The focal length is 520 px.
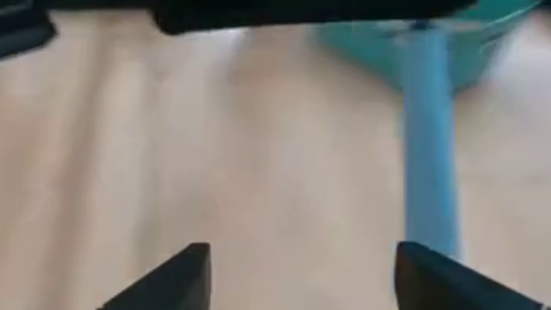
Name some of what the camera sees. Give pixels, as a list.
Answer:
- light blue handle [428,145]

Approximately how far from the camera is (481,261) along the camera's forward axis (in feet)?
1.133

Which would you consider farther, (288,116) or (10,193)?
(288,116)

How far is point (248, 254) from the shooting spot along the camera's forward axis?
0.334 m

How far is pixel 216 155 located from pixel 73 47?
0.226m

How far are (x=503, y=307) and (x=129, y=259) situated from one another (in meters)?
0.281

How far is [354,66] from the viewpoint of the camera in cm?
53.1

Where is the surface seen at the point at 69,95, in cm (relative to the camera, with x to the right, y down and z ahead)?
(-18.5, -5.3, 45.9)

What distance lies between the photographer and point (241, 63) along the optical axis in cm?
52.2

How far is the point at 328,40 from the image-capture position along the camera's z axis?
0.560 meters

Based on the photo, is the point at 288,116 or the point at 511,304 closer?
the point at 511,304

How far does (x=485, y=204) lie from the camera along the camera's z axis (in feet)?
1.275

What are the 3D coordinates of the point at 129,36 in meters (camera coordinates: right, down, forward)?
(-0.156, -0.126, 0.552)

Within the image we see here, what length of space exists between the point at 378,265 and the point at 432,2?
10.06 inches

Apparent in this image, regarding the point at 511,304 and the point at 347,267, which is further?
the point at 347,267

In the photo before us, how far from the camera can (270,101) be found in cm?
47.2

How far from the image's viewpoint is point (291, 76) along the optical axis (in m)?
0.509
